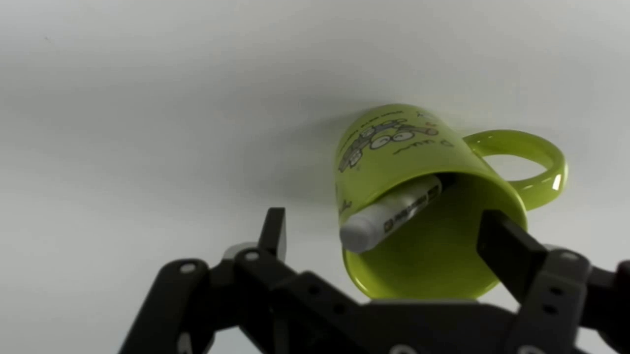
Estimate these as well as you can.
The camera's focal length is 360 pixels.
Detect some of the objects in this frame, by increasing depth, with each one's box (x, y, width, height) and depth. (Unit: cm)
white marker: [340, 175, 112, 78]; 13.9 cm
green mug: [335, 104, 232, 194]; 20.9 cm

